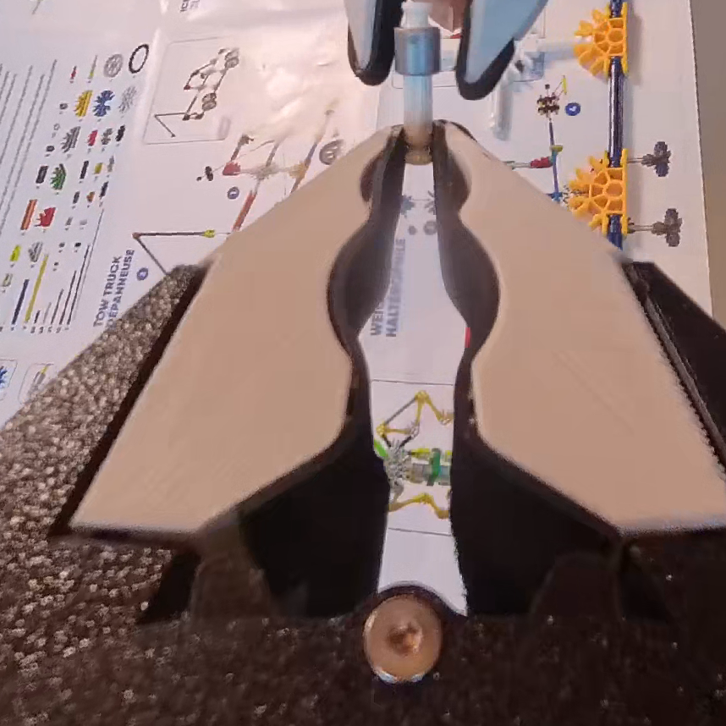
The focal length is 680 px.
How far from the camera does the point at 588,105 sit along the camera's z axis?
0.279 metres

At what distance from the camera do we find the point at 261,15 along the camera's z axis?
1.152 ft

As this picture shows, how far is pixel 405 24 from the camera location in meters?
0.131

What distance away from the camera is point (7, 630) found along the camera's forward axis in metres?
0.066

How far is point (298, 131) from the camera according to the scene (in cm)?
33.0

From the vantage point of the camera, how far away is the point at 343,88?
324 mm

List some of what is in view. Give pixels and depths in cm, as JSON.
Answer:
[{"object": "grey sleeve", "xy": [416, 54], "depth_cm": 12.5}, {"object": "white instruction sheet", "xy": [68, 142], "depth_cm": 38.2}]

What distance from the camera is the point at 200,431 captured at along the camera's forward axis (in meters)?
0.078

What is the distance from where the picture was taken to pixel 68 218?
1.214ft
